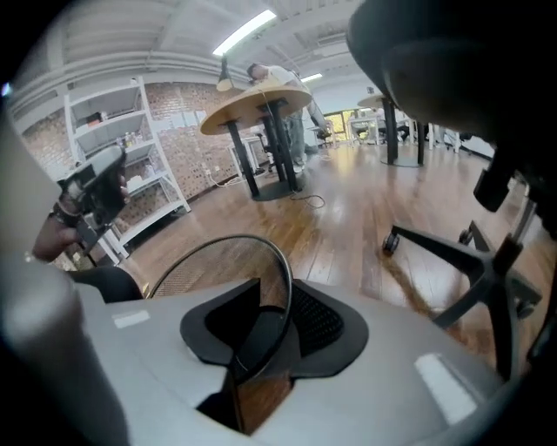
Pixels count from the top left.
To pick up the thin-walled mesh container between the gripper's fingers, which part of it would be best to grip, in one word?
Rim

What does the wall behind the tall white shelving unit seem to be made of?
Reddish brick

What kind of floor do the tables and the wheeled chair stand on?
They stand on a shiny brown wooden plank floor.

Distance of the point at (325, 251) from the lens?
492 mm

